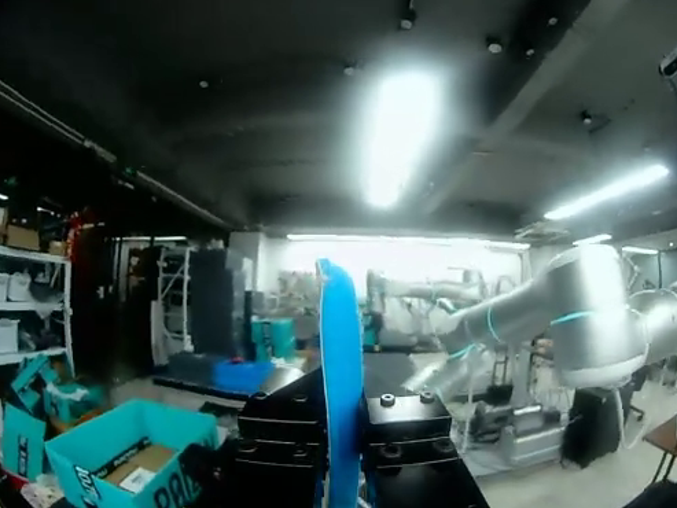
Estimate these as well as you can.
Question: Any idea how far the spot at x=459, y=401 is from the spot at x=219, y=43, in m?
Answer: 4.27

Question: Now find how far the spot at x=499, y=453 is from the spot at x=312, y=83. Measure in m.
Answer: 3.49

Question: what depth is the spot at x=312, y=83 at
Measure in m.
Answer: 2.49

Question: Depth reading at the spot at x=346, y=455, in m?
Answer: 0.08

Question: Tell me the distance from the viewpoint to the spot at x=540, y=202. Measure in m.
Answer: 4.23

